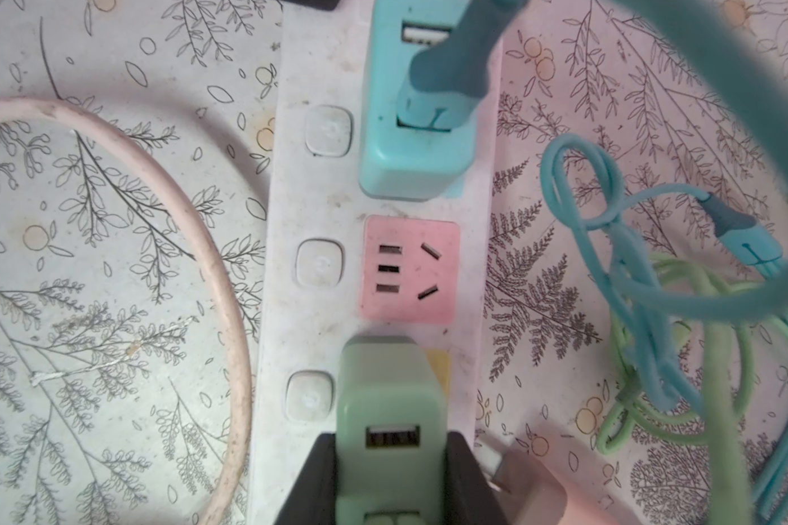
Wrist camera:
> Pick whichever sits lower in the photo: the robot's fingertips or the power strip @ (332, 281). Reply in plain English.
In the photo, the robot's fingertips appear lower than the power strip @ (332, 281).
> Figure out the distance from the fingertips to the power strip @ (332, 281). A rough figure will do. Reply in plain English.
The distance from the fingertips to the power strip is 5cm.
